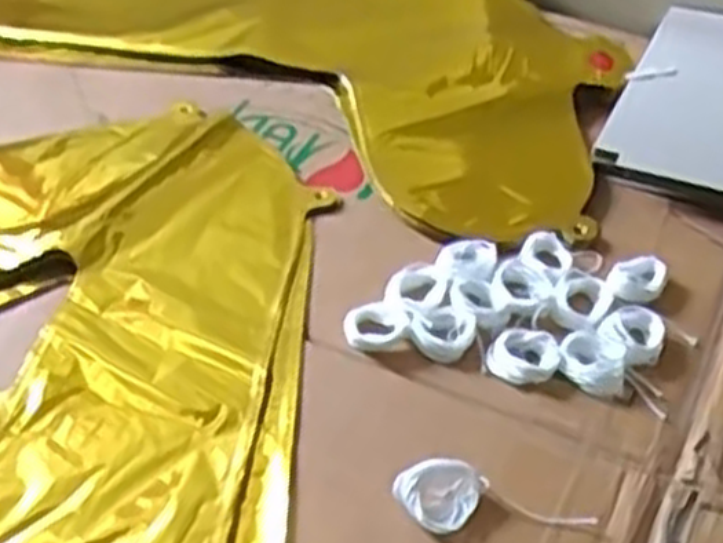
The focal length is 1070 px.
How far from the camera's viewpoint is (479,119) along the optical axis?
0.600m

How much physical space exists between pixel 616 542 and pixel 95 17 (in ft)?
1.564

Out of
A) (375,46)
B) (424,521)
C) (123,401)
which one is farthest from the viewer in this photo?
(375,46)

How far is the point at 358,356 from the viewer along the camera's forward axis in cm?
47.3

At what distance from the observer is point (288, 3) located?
678 mm

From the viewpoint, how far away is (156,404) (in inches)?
17.68

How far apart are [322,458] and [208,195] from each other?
176 mm

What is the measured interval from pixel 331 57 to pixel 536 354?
256 mm

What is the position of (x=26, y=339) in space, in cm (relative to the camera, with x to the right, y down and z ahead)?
(-14.7, 3.0, 47.5)

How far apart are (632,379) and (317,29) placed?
311mm

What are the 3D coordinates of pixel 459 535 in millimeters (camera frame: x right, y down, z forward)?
(37, 100, 403)

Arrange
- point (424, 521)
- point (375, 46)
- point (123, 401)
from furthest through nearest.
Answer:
point (375, 46)
point (123, 401)
point (424, 521)

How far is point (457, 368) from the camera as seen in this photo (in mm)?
467

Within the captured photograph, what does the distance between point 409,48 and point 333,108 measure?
6.5 cm

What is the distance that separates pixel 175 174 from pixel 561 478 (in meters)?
0.260

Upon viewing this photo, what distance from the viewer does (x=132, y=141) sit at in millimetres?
587

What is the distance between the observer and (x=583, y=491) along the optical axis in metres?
0.419

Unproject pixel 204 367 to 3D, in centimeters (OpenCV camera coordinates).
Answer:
(-6.7, 4.1, 46.1)

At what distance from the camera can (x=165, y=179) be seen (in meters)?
0.556

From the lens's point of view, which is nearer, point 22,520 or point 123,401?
point 22,520

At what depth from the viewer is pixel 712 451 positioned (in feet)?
1.426

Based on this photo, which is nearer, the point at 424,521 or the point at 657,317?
the point at 424,521
